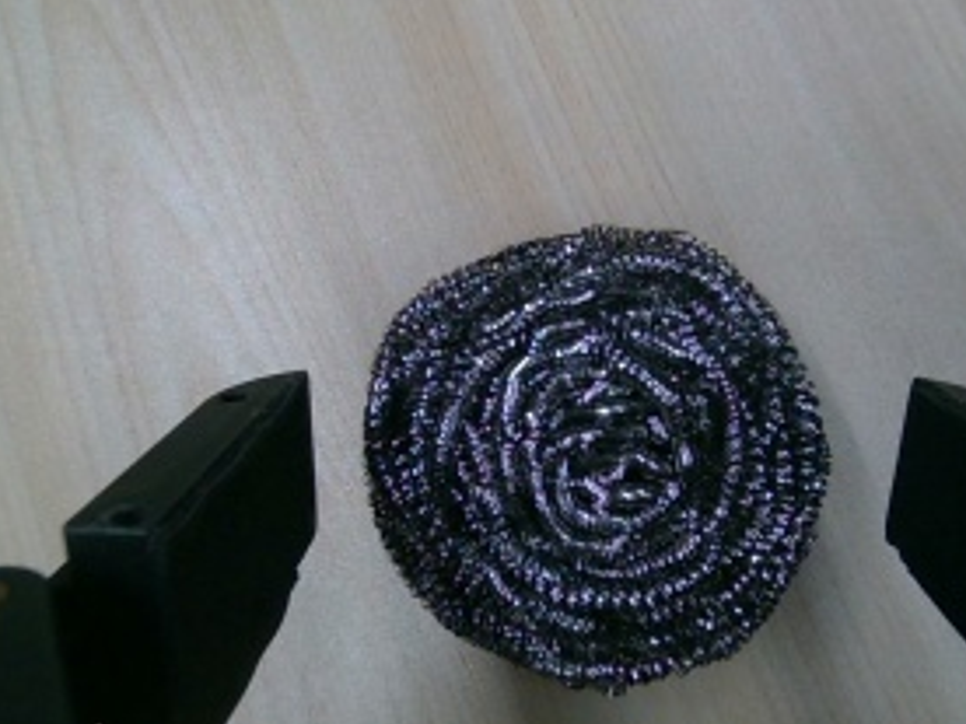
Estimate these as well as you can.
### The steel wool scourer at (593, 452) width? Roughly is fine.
~56 millimeters

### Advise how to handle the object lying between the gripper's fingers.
Grip it gently from the sides, since its coiled metal strands can squash, snag or unravel.

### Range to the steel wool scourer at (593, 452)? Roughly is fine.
~90 millimeters

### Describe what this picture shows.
A round, shiny metal scourer lies on a light wood-grain surface between the two black fingers of an open gripper.

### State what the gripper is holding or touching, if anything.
Nothing; its fingers are open

